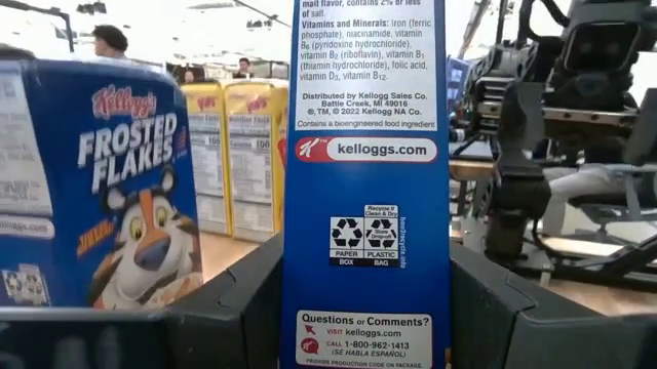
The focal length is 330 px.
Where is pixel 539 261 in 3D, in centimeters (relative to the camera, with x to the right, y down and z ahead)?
(32.2, 11.6, 50.9)

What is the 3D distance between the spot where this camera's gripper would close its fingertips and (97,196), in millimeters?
93

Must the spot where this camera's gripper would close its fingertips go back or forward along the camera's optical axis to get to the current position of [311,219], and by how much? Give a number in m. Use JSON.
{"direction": "back", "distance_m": 0.027}

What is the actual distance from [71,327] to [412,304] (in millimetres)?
66

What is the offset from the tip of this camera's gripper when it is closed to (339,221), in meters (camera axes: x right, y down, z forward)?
(-0.008, -0.010, -0.028)

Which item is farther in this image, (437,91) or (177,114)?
(177,114)

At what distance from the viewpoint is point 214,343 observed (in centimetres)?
4.8

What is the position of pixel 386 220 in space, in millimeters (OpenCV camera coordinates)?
(14, 8, 81)

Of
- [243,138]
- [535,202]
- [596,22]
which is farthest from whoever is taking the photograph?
[535,202]

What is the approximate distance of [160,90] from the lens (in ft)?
0.474

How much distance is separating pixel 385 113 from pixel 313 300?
0.050 metres

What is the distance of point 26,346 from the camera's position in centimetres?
3.6

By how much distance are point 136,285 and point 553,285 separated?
552mm

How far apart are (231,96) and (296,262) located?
193 millimetres

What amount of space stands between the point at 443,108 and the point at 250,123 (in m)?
0.181

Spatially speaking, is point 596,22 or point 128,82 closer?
point 128,82

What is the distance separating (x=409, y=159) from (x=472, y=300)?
0.035 meters

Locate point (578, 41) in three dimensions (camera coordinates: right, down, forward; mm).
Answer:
(211, -124, 279)

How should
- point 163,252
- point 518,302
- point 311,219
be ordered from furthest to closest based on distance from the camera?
point 163,252 > point 311,219 > point 518,302

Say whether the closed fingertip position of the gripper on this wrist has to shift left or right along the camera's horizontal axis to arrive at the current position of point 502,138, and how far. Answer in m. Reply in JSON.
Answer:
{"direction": "right", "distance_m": 0.156}

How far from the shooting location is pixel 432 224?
0.081 metres

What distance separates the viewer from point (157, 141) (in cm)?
14.4

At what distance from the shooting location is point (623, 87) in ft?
0.921

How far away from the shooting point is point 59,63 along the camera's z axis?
0.331 feet

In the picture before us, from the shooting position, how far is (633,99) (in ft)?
0.915

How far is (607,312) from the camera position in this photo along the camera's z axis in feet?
1.399

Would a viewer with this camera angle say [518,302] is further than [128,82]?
No
